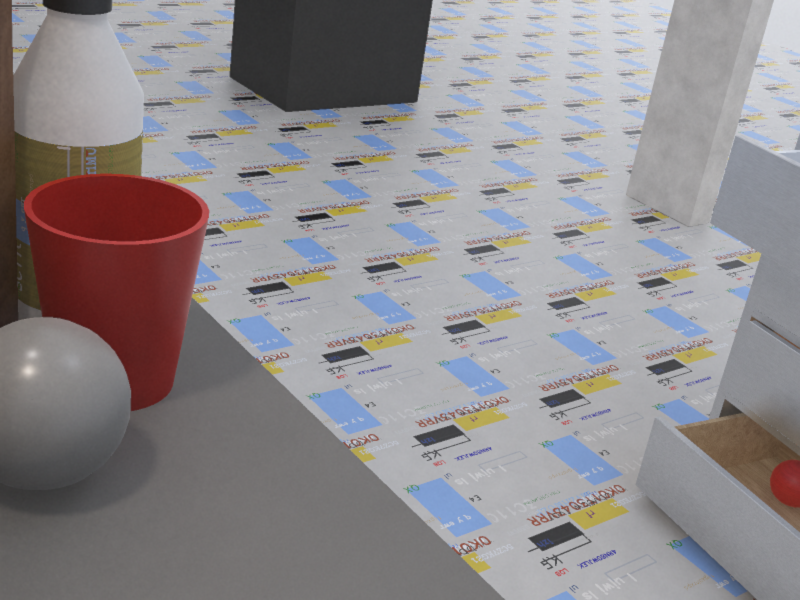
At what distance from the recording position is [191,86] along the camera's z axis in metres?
3.199

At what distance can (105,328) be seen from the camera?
0.453m

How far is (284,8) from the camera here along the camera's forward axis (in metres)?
3.012

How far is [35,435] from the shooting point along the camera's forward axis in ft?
1.276

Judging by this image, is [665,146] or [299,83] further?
[299,83]

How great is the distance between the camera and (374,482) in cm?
46.0

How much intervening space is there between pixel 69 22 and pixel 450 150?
2.563m

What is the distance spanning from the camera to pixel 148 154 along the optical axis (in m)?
2.651

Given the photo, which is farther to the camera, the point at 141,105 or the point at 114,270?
the point at 141,105

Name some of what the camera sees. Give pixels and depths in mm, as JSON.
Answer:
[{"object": "cup", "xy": [120, 274], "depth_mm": 439}]

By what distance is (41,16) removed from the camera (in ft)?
12.038

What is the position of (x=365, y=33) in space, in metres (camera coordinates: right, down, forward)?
(-0.100, -0.775, 3.142)

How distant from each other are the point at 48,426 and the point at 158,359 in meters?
0.090

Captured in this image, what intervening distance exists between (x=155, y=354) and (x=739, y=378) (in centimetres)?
130.1

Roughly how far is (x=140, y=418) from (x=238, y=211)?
1.968 metres

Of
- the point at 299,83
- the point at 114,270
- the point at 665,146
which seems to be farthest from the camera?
the point at 299,83

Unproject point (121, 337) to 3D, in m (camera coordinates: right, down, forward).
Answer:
(-0.118, 0.016, 0.457)

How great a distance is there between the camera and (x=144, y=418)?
479 mm
